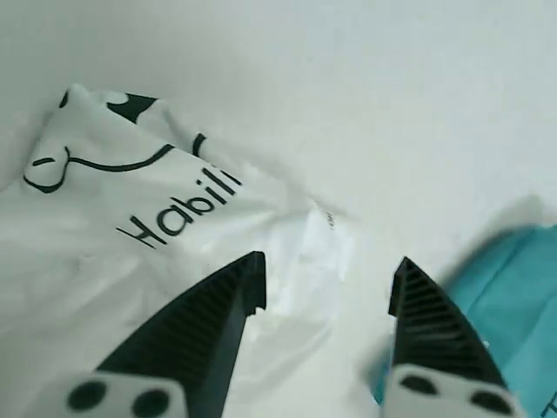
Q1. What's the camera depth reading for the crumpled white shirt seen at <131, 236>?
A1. 206 mm

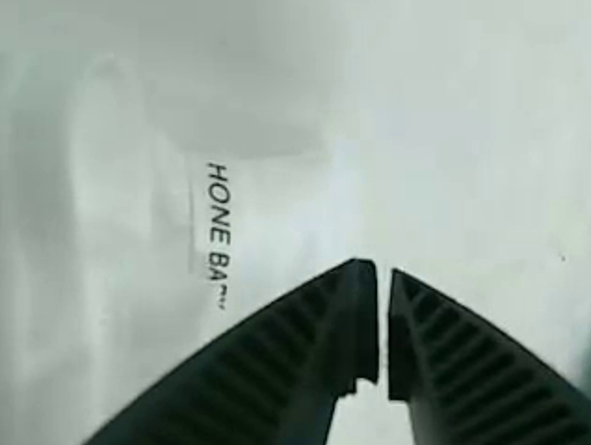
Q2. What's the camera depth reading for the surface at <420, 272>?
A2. 165 mm

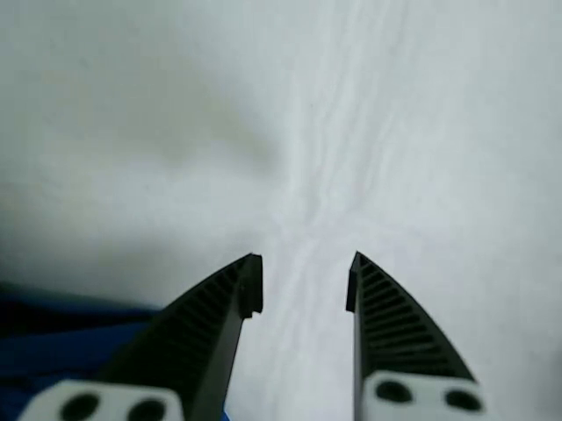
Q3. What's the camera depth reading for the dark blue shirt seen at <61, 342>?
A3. 162 mm

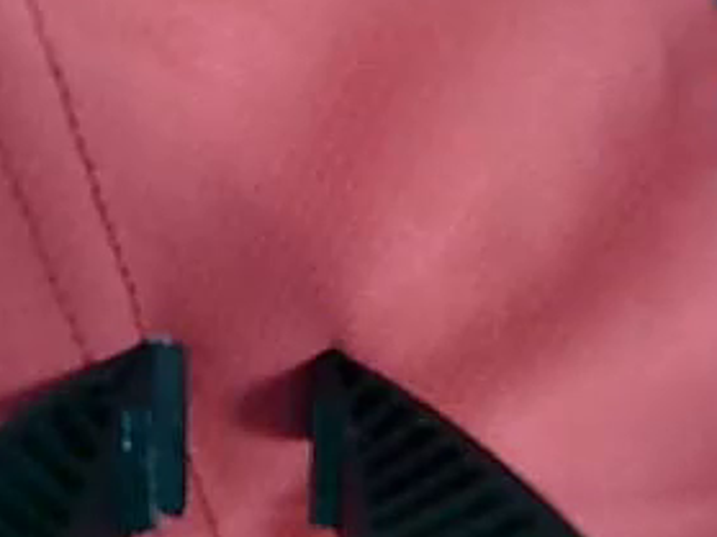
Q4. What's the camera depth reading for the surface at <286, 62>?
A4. 116 mm

